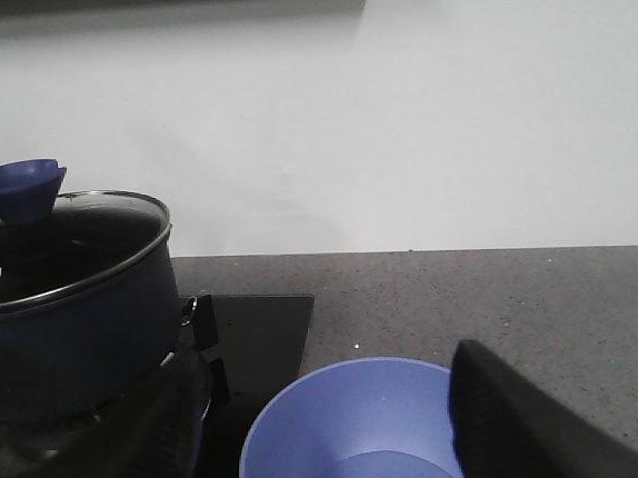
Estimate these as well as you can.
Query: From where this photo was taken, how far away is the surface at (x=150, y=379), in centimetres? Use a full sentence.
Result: The camera is separated from the surface at (x=150, y=379) by 9.8 centimetres.
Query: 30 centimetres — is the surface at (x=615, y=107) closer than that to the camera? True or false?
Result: false
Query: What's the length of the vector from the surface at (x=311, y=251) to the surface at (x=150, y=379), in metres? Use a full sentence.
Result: The direct distance between the surface at (x=311, y=251) and the surface at (x=150, y=379) works out to 0.557 metres.
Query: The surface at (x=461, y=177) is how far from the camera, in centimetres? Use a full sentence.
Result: The estimated depth of the surface at (x=461, y=177) from the camera is 59.3 centimetres.
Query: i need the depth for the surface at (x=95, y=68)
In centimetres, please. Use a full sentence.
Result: The surface at (x=95, y=68) appears at a camera distance of 58.4 centimetres.
